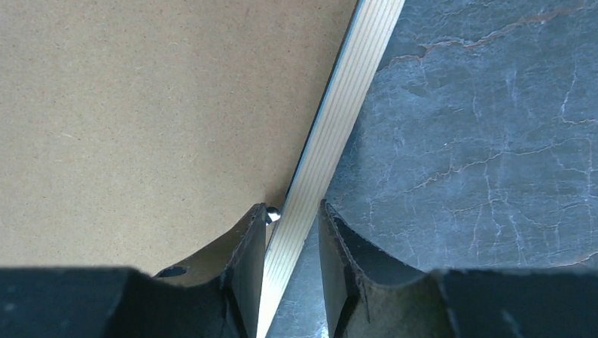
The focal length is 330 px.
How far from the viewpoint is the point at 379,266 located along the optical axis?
0.249 feet

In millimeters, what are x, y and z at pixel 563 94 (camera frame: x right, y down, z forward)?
(117, -33, 145)

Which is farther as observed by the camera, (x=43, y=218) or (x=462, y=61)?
(x=43, y=218)

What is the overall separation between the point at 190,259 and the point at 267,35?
0.10m

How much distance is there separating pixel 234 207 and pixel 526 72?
5.73 inches

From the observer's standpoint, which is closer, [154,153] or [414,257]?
[154,153]

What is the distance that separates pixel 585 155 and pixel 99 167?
23.1 centimetres

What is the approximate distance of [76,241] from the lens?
0.17 m

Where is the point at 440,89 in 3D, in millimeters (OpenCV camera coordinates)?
(63, -36, 147)

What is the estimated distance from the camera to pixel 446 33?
5.49 inches

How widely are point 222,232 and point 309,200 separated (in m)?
0.05

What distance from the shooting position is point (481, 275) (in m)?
0.03

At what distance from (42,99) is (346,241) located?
14.9cm

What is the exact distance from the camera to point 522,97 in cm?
14.6

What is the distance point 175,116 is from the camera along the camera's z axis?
14.6 centimetres

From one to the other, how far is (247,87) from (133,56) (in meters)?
0.05

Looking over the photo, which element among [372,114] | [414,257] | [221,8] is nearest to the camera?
[221,8]

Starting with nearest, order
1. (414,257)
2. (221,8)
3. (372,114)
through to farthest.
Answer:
(221,8) → (372,114) → (414,257)

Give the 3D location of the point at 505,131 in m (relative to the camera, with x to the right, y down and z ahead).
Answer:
(0.096, -0.017, 0.151)

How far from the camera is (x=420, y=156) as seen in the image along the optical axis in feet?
0.51

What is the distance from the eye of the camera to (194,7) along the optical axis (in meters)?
0.13

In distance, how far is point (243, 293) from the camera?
0.279ft

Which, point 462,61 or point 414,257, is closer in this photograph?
point 462,61
